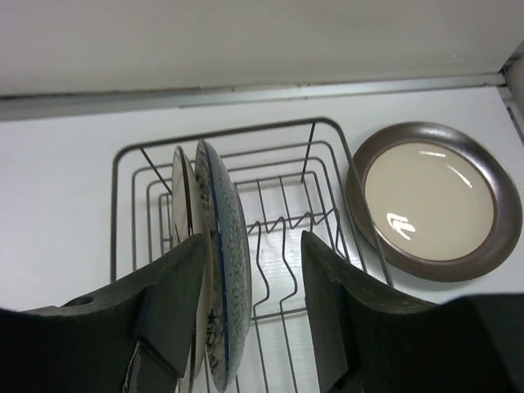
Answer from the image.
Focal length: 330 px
Lateral offset, tool tip to the patterned plate located at (228, 323)?
Answer:
1.6 centimeters to the left
Lateral offset, tool tip to the dish rack located at (288, 179)?
A: 4.1 centimeters to the right
B: 4.1 centimeters to the left
Answer:
A: 4.1 centimeters to the right
For this image, determine the depth of the patterned plate located at (228, 323).
A: 38.0 centimeters
B: 9.8 centimeters
C: 5.0 centimeters
D: 19.3 centimeters
Answer:
D: 19.3 centimeters
how far is the dish rack located at (288, 179) in front of gripper along the direction its pointing
A: 22.9 centimeters
B: 11.3 centimeters
Answer:
A: 22.9 centimeters
